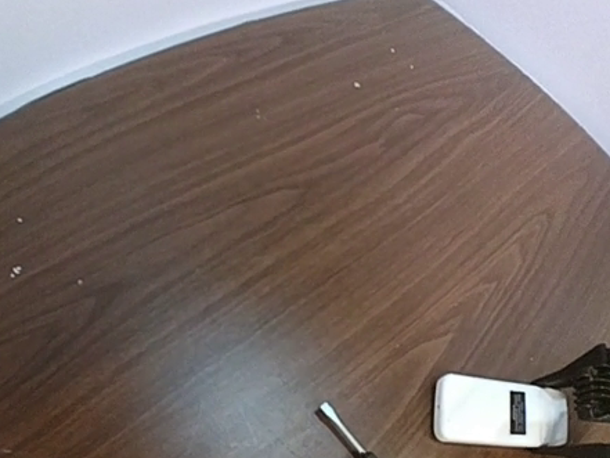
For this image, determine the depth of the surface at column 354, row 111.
~50.8 cm
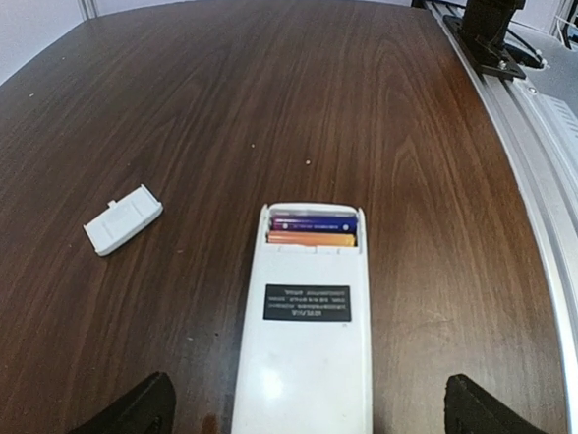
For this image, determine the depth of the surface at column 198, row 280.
~16.5 cm
